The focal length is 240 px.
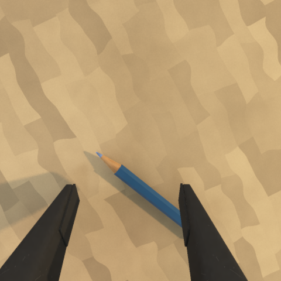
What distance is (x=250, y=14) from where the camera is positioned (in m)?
0.17

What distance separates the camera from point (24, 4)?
6.20 inches

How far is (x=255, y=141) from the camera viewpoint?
6.96 inches

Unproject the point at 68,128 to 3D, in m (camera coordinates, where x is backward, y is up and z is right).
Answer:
(-0.166, 0.008, -0.050)

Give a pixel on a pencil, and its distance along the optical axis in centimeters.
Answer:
(143,189), 16.5 centimeters

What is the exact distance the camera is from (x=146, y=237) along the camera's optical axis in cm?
17.7

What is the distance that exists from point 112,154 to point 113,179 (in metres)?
0.02

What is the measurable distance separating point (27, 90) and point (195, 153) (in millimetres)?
126

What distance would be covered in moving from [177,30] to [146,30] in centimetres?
2.2

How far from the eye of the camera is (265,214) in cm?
18.2

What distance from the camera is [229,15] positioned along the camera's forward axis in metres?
0.17

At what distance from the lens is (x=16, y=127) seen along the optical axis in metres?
0.16

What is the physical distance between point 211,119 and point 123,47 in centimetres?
8.1

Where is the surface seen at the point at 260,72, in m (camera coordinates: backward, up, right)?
(-0.173, 0.050, 0.088)

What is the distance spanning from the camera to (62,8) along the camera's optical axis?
0.523 feet
